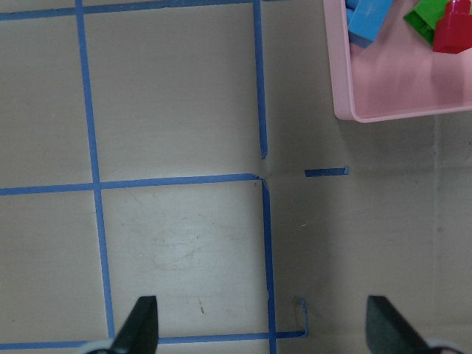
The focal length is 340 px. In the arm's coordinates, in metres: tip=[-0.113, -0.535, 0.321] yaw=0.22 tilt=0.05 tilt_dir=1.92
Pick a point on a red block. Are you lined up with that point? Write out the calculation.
Red block: pixel (453, 35)
Spot straight below the gripper: (250, 204)
Offset right in the image ≈ 0.237 m
Offset up in the image ≈ 0.205 m
Image right, in the arm's axes = (cos(yaw), sin(yaw)) = (cos(0.22), sin(0.22)) = (0.976, 0.218)
Image up, in the arm's axes = (-sin(yaw), cos(yaw)) = (-0.218, 0.976)
Move = offset right × image right + offset up × image up = 0.237 × (0.976, 0.218) + 0.205 × (-0.218, 0.976) = (0.187, 0.252) m
Goal = tip + move = (-0.113, -0.535) + (0.187, 0.252) = (0.074, -0.283) m
Length of the move = √(0.187² + 0.252²) = 0.314 m
Lined up (within 0.02 m)? 0.314 ≥ 0.02, so no
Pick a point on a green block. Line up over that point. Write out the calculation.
Green block: pixel (423, 18)
Spot straight below the gripper: (250, 204)
Offset right in the image ≈ 0.217 m
Offset up in the image ≈ 0.235 m
Image right, in the arm's axes = (cos(yaw), sin(yaw)) = (cos(0.22), sin(0.22)) = (0.976, 0.218)
Image up, in the arm's axes = (-sin(yaw), cos(yaw)) = (-0.218, 0.976)
Move = offset right × image right + offset up × image up = 0.217 × (0.976, 0.218) + 0.235 × (-0.218, 0.976) = (0.161, 0.277) m
Goal = tip + move = (-0.113, -0.535) + (0.161, 0.277) = (0.048, -0.258) m
Length of the move = √(0.161² + 0.277²) = 0.320 m
Lined up before moving (within 0.02 m)? 0.320 ≥ 0.02, so no
